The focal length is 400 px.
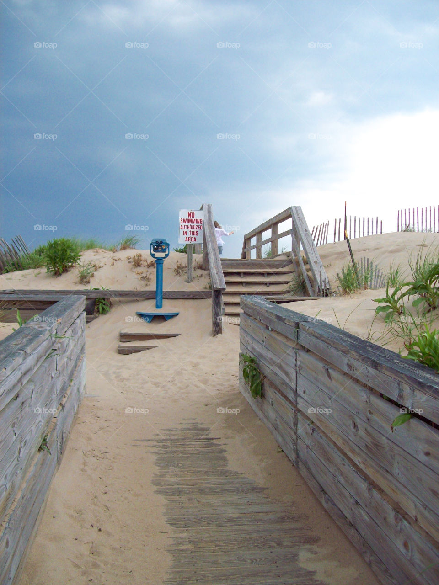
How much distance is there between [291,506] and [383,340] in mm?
1680

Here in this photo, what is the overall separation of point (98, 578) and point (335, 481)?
1360 millimetres

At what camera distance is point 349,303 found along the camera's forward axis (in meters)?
5.24

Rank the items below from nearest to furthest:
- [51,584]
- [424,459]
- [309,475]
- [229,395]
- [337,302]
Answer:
[424,459] → [51,584] → [309,475] → [229,395] → [337,302]

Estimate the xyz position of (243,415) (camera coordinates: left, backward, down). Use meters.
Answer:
(-0.24, -4.11, 1.27)

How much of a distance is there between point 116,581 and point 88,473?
1.03m

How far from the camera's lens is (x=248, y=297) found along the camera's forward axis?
4.50 m

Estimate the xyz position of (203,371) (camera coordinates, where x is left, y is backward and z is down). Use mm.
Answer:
(235, -5723, 1141)

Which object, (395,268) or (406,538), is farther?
(395,268)

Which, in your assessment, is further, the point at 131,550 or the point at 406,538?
the point at 131,550

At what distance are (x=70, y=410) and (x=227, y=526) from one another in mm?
1615

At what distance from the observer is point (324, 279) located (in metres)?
7.75

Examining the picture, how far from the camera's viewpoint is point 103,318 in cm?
827

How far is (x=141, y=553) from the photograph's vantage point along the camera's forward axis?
2182 millimetres

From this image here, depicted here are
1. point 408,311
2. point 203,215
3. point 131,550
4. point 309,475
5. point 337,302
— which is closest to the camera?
point 131,550

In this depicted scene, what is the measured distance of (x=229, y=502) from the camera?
2699 millimetres

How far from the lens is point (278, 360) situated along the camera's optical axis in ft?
10.8

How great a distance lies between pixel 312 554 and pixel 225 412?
2147mm

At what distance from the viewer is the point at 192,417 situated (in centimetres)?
419

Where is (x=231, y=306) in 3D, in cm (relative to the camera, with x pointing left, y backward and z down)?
(-24, -786, 28)

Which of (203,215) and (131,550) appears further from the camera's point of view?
(203,215)

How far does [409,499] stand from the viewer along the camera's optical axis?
1644 millimetres

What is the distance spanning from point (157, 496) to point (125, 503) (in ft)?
0.75
